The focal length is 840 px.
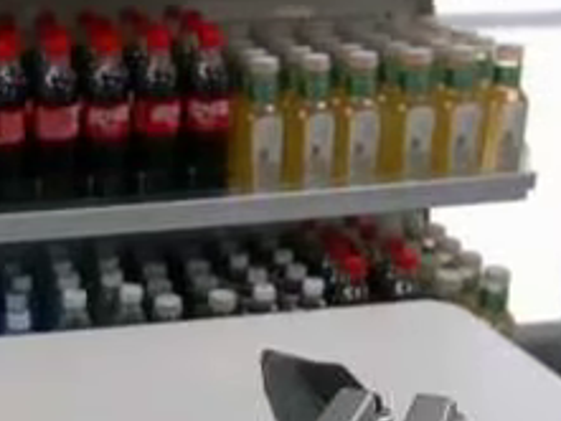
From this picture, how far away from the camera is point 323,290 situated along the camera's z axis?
1.312 meters

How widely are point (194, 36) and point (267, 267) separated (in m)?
0.394

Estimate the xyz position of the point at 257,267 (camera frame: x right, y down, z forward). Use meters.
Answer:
(-0.041, 0.090, 1.363)

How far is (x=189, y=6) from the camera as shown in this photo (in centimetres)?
146.9

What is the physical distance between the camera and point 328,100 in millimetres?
1240

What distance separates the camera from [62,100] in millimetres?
1102

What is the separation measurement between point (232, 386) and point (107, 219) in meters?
0.619

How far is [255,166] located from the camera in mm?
1214

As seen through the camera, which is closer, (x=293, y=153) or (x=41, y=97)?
(x=41, y=97)

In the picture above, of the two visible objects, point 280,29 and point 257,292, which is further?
point 280,29

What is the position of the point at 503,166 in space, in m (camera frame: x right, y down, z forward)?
(0.319, -0.067, 1.356)

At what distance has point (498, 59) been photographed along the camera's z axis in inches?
52.04

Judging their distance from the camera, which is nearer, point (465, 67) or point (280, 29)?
point (465, 67)

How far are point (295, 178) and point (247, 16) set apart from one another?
41.4 cm

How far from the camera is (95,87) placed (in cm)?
111.6

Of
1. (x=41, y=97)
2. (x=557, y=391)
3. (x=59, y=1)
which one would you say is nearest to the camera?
(x=557, y=391)

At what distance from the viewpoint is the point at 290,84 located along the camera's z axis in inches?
48.07

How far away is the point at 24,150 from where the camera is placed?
1.107 meters

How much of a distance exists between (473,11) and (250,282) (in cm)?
75.8

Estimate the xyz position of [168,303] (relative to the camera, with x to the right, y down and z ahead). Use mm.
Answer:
(-162, 133, 1212)

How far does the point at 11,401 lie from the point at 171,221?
2.176 ft

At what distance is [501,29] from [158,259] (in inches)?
35.76

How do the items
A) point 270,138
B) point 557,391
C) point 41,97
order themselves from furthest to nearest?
point 270,138, point 41,97, point 557,391
